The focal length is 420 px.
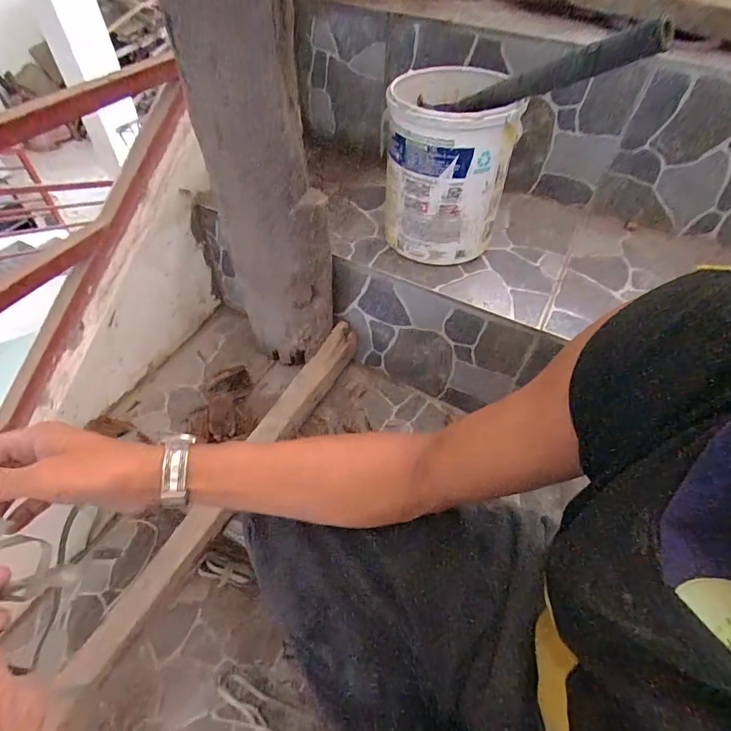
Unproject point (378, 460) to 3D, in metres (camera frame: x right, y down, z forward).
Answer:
(0.012, 0.087, 0.381)

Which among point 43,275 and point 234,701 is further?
point 234,701

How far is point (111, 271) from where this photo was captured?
0.601 metres

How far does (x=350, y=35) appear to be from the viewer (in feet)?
2.290

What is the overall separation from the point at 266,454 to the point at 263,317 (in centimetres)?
36.2

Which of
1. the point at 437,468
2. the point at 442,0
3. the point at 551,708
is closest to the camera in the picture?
the point at 551,708

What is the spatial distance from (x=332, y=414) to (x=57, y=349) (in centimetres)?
41.6

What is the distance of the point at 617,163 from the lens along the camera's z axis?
25.84 inches

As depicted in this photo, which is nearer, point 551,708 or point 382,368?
point 551,708

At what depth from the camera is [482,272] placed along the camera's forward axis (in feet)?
2.025

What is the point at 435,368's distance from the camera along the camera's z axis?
0.689 meters

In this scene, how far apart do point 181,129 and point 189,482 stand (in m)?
0.565

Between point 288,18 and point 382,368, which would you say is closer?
point 288,18

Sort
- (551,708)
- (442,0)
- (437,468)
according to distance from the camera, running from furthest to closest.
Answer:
(442,0), (437,468), (551,708)

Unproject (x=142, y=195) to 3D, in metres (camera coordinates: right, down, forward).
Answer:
(-0.342, -0.261, 0.645)

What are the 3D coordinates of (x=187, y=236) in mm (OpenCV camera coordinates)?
(-306, -223, 722)

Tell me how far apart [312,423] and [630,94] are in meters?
0.670

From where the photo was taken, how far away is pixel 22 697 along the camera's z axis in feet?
0.793

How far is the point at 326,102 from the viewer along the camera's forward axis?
82.1 cm

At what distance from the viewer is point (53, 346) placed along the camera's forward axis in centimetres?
59.8

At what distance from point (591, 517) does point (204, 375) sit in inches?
26.04

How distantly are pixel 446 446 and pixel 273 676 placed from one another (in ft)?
1.840

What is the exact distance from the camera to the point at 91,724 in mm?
600
